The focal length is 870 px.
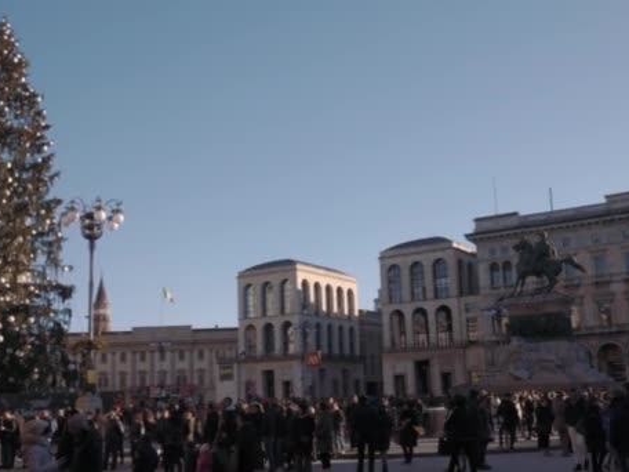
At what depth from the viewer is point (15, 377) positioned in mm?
29421

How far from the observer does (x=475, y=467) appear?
42.3 ft

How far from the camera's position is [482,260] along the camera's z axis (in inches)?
3058

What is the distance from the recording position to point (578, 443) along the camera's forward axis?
15.8 meters

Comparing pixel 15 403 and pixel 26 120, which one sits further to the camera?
pixel 26 120

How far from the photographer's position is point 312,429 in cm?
1528

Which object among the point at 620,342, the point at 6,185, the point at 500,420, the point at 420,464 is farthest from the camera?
the point at 620,342

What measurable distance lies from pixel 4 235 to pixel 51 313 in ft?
10.6

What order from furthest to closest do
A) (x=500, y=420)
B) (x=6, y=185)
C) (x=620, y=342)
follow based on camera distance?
1. (x=620, y=342)
2. (x=6, y=185)
3. (x=500, y=420)

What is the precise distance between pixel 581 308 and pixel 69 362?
50.9 m

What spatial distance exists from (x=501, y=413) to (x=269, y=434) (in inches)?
307

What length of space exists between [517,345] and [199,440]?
16.7 m

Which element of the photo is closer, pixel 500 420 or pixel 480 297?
pixel 500 420

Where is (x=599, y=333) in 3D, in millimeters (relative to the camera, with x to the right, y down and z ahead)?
(22725, 7759, 69509)

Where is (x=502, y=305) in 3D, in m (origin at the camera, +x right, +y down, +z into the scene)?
(7.31, 2.71, 33.84)

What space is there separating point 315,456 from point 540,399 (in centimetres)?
592

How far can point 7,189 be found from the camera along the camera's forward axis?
30201 mm

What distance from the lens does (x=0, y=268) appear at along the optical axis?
95.9 feet

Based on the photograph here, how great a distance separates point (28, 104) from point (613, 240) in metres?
52.9

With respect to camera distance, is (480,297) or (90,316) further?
(480,297)

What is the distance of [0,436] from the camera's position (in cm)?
2148

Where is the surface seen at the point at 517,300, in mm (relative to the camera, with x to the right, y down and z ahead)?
(7707, 2430, 32993)

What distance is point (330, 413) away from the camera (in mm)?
18392
